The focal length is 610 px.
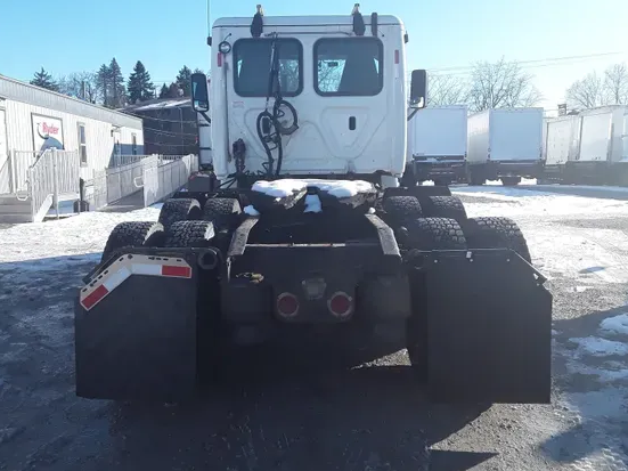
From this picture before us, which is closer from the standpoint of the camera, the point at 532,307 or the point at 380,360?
the point at 532,307

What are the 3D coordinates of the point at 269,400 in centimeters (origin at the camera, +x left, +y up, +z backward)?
(33, -122, -451)

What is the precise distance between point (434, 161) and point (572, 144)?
31.0 ft

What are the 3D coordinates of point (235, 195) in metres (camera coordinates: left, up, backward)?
(0.77, 0.39, -5.92)

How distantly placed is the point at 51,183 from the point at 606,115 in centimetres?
2642

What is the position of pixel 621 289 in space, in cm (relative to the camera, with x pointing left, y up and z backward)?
(-402, -70, -801)

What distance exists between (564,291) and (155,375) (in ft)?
19.3

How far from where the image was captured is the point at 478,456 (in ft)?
11.9

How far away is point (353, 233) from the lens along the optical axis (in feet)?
17.6

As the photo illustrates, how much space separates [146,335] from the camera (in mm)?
3779

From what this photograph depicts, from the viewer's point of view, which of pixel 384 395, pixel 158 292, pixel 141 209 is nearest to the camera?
pixel 158 292

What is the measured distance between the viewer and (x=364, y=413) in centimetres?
424

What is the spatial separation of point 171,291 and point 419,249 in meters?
1.79

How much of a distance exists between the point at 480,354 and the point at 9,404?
3373 millimetres

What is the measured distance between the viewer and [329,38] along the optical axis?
6.59m

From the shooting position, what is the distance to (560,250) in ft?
36.2

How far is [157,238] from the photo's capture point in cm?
499

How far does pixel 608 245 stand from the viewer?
1148 cm

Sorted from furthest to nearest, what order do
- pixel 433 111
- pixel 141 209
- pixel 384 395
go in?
pixel 433 111 > pixel 141 209 > pixel 384 395

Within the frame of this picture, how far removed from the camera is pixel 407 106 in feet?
23.3

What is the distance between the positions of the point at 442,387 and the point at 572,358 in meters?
2.06

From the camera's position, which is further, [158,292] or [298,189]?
[298,189]

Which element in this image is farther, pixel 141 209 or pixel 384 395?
pixel 141 209
